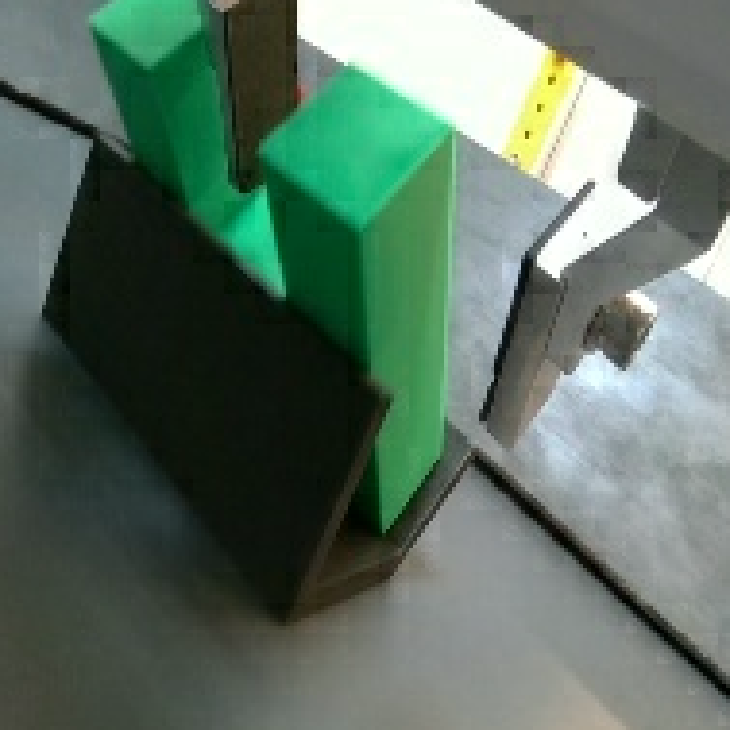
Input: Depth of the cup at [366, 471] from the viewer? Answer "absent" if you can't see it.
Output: absent
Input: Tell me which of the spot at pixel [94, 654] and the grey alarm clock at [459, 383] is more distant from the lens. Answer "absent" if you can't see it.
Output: absent
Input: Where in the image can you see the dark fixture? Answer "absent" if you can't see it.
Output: [202, 415]
